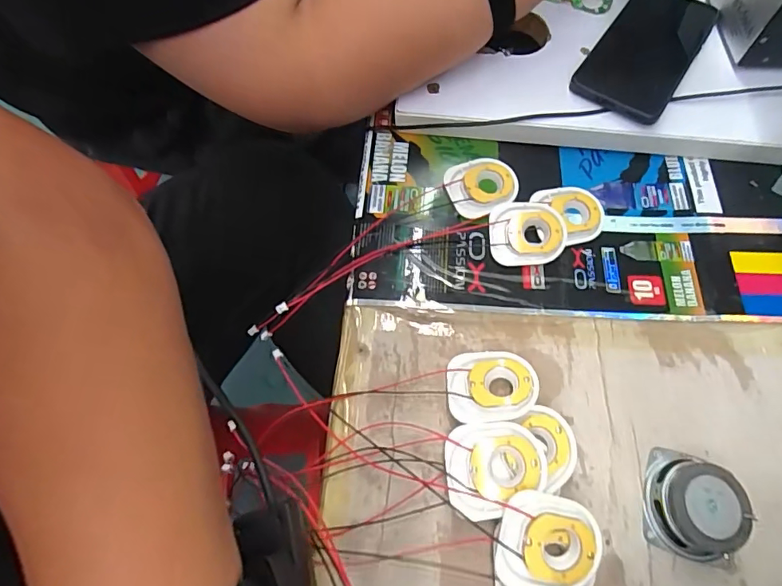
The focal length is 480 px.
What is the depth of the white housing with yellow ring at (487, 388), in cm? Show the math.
Opposite edges: (446, 387), (539, 387)
Actual span: about 6.0 cm
Span in pixels = 539 - 446 = 93 px
Distance from the camera = focal length * actual span / span in pixels = 480 * 6.0 / 93 = 31.0 cm
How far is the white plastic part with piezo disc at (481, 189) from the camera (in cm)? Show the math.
Opposite edges: (450, 202), (511, 169)
Actual span: about 5.6 cm
Span in pixels = sqrt((511 - 450)^2 + (202 - 169)^2) = 69 px
Distance from the camera = focal length * actual span / span in pixels = 480 * 5.6 / 69 = 39.0 cm
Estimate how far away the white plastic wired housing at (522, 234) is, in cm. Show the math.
Opposite edges: (488, 236), (567, 236)
Actual span: about 6.0 cm
Span in pixels = 567 - 488 = 79 px
Distance from the camera = focal length * actual span / span in pixels = 480 * 6.0 / 79 = 36.5 cm
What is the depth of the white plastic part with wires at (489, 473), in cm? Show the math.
Opposite edges: (445, 472), (547, 472)
Actual span: about 5.9 cm
Span in pixels = 547 - 445 = 102 px
Distance from the camera = focal length * actual span / span in pixels = 480 * 5.9 / 102 = 27.8 cm
